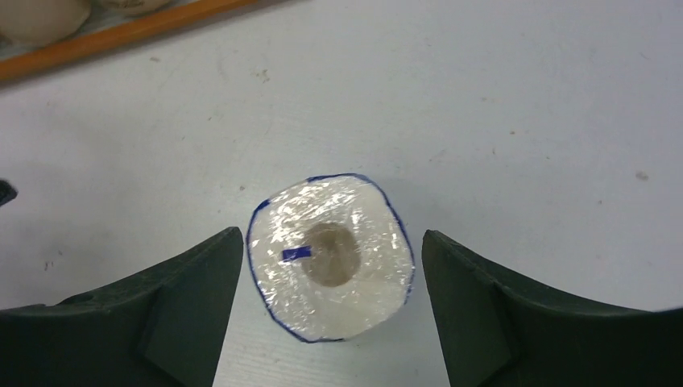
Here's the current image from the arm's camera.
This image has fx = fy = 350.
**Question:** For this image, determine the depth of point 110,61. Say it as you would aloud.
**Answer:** thirty-nine centimetres

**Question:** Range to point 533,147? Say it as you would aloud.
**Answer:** thirty-five centimetres

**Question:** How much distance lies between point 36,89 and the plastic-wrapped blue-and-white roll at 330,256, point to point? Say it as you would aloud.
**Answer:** forty centimetres

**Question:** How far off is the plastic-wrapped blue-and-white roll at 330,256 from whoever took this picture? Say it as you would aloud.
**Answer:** twenty-two centimetres

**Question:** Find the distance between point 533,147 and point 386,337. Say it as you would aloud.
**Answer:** twenty-four centimetres

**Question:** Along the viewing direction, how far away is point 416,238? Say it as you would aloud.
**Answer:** thirty-three centimetres

